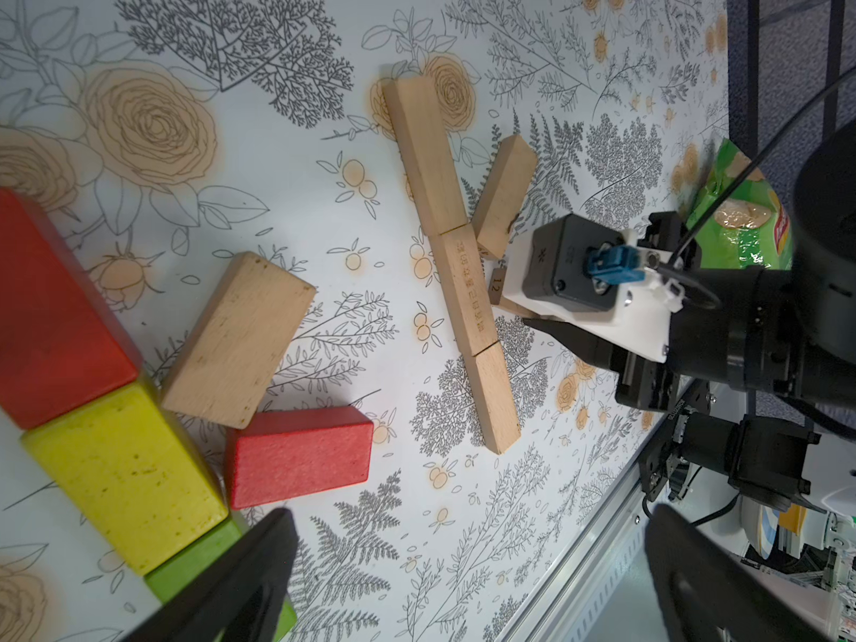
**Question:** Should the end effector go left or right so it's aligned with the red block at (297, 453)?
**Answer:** Left

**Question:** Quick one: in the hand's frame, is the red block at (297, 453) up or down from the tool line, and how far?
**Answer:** 3 centimetres down

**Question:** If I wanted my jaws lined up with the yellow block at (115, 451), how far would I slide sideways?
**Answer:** 11 centimetres left

